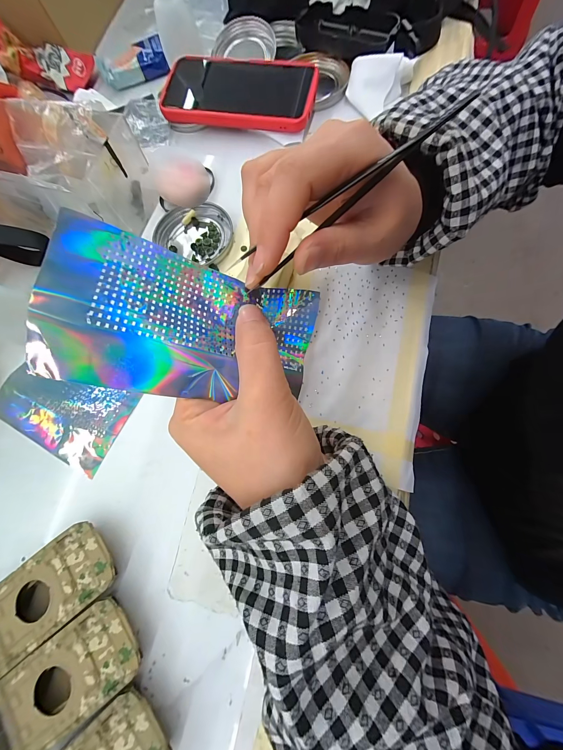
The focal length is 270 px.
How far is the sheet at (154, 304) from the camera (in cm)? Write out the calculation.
Opposite edges: (34, 286), (303, 374)
True size ≈ 13.6 cm
Size in the image = √((303 - 34)² + (374 - 286)²) = 283 px
Distance = focal length · true size / size in the image = 270 · 13.6 / 283 = 13.0 cm
